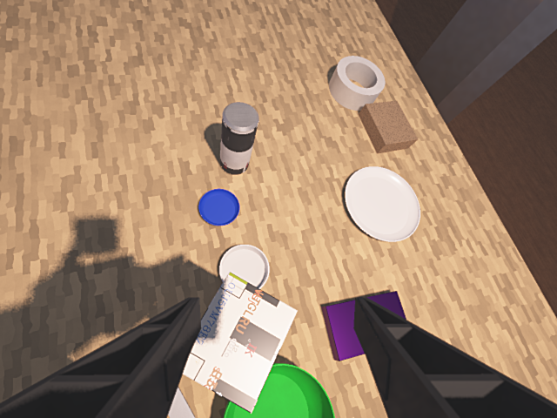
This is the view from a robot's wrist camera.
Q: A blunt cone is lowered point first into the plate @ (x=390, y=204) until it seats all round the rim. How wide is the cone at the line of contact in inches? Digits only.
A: 6.1
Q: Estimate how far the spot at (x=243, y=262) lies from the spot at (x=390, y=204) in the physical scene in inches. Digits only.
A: 12.4
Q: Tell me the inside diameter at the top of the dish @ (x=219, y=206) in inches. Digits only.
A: 2.5
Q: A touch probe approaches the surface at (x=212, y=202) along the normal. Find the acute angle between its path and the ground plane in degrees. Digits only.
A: 89
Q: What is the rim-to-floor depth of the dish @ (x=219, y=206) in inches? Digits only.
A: 0.4
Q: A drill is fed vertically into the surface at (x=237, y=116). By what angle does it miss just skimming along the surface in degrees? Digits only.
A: 90
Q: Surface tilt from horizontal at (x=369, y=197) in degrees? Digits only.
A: 0
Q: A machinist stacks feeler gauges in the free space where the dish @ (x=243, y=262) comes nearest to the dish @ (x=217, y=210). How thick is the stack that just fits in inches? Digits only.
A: 1.6
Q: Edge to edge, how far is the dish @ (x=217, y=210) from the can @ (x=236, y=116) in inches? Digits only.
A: 1.5
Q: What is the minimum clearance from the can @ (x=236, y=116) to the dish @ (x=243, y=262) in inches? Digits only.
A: 5.3
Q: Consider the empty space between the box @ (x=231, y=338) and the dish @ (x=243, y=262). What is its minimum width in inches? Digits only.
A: 0.5
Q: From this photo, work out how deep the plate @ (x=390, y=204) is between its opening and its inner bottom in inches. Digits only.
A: 0.5
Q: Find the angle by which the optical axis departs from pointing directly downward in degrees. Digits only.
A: 26
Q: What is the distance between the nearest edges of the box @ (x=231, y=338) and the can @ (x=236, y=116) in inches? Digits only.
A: 8.3
